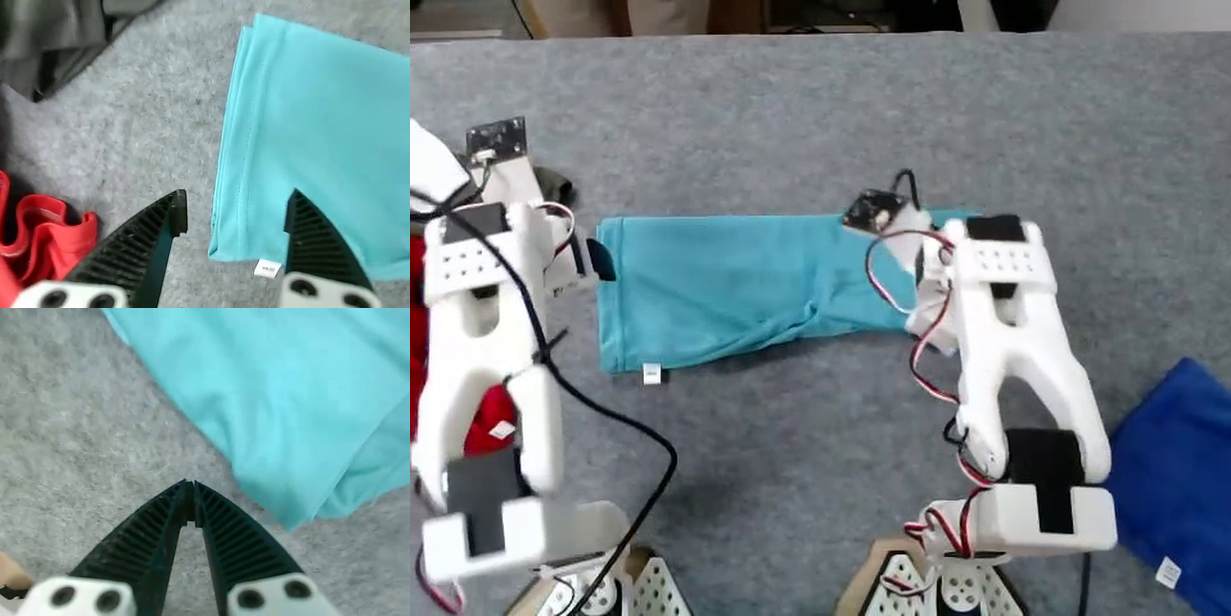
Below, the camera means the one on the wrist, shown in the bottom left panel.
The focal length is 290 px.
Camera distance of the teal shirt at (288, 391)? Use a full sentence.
Looking through the camera, the teal shirt at (288, 391) is about 13 centimetres away.
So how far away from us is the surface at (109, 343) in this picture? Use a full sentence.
The distance from the camera to the surface at (109, 343) is 13 centimetres.
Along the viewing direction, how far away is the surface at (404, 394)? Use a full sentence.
In camera coordinates, the surface at (404, 394) has a depth of 13 centimetres.
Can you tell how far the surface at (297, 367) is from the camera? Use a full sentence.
The camera is separated from the surface at (297, 367) by 13 centimetres.
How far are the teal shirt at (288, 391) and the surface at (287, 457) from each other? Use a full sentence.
A straight line from the teal shirt at (288, 391) to the surface at (287, 457) would be 3 centimetres long.
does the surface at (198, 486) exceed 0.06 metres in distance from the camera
Yes.
